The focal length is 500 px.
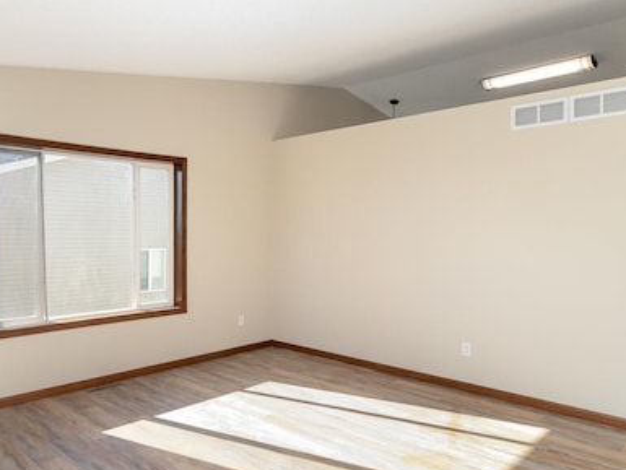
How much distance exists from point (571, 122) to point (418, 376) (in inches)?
95.0

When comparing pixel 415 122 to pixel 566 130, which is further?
pixel 415 122

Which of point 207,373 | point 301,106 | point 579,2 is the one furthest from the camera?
point 301,106

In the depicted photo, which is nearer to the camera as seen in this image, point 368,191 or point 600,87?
point 600,87

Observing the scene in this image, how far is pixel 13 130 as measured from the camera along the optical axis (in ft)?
11.6

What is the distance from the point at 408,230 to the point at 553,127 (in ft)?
4.61

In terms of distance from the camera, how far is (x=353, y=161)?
5.12 meters

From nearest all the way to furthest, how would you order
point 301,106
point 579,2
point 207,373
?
point 579,2
point 207,373
point 301,106

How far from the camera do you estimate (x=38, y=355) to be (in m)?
3.72

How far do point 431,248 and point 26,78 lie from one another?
12.0 ft

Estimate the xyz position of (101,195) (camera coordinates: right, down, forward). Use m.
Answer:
(-1.90, -0.35, 4.26)

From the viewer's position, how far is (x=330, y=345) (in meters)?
5.31

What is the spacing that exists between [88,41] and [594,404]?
171 inches

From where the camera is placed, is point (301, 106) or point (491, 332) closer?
point (491, 332)

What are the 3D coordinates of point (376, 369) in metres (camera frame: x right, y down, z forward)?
(0.59, 1.31, 4.93)

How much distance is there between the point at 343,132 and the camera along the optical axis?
5.19 meters

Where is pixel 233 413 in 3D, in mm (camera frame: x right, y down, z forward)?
(-603, 1333, 3633)

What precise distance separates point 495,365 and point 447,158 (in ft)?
5.78

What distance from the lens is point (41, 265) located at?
380 cm

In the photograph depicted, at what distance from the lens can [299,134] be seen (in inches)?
237

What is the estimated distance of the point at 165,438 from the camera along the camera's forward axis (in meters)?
3.14

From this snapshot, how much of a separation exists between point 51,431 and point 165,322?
1.66 metres

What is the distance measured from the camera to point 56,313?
3922 mm
